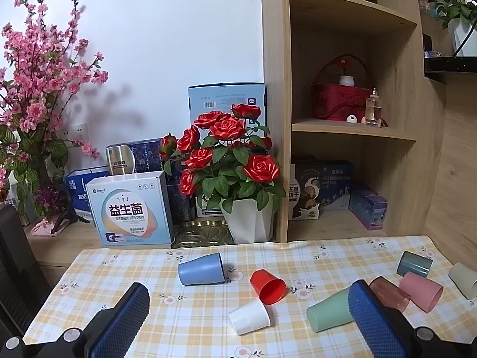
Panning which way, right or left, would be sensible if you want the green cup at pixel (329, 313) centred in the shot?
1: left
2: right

2

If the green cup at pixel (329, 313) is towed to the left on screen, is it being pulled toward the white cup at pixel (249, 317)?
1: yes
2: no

1

